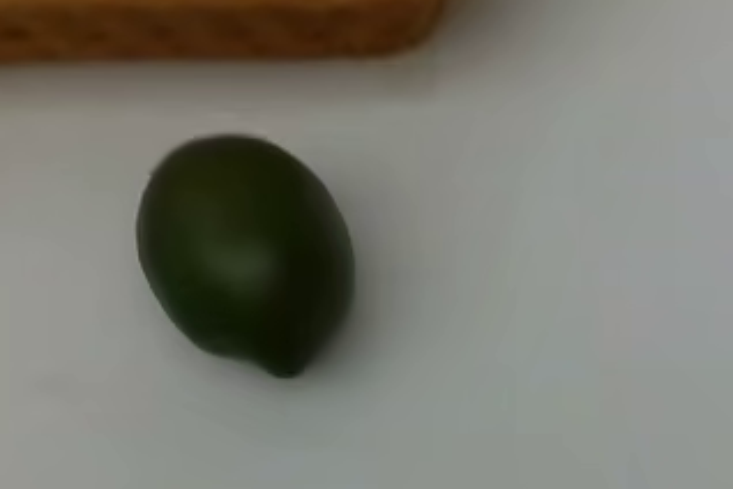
> How far should the jaws open to grab the dark green fruit at (247, 252)? Tell me briefly.
It measures about 66 mm.
> Camera distance of the orange-tan basket at (132, 12)? Tell me briefly.
That's 450 mm.
> What's the range from the camera to the dark green fruit at (247, 252)? Tell me briefly.
388 mm, roughly.
> Distance of the dark green fruit at (247, 252) relative to the orange-tan basket at (132, 12)? Tell me briefly.
Around 114 mm.
